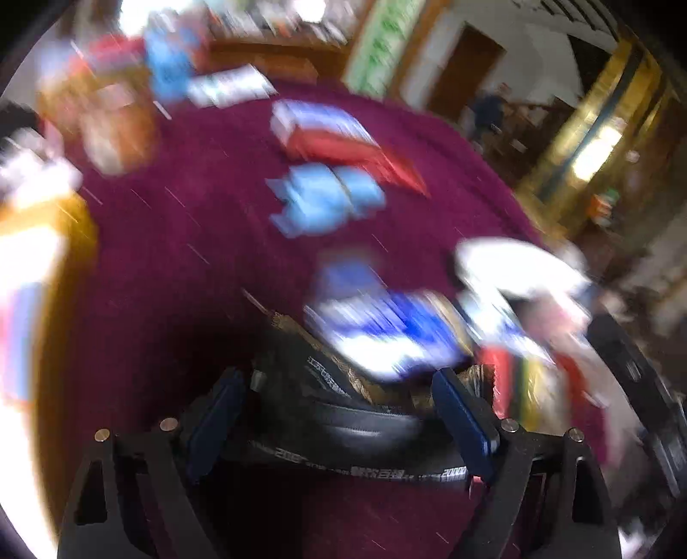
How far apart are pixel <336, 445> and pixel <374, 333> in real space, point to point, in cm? Roughly 6 cm in a straight line.
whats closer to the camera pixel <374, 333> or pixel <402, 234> Pretty sure it's pixel <374, 333>.
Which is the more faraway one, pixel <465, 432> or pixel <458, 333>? Probably pixel <458, 333>.
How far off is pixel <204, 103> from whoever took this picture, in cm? About 29 cm from the camera.
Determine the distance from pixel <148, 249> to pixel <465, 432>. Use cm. I'd say 20 cm.
